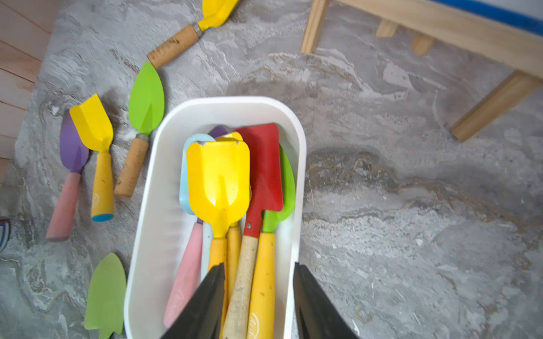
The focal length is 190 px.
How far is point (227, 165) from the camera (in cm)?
20.4
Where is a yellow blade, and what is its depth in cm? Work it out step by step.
Position in the image: (89, 117)
Opposite edges: (82, 103), (105, 152)
Apparent size = √((105 − 82)² + (152 − 103)²) = 54 px
Physical size ≈ 9.4 cm
Depth = focal length × physical size / apparent size = 190 × 9.4 / 54 = 33.1 cm
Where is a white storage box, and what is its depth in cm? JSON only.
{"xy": [165, 224], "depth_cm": 21.8}
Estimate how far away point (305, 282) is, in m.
0.078
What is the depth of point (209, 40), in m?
0.294
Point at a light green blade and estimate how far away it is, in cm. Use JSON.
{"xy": [146, 105], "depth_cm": 29.9}
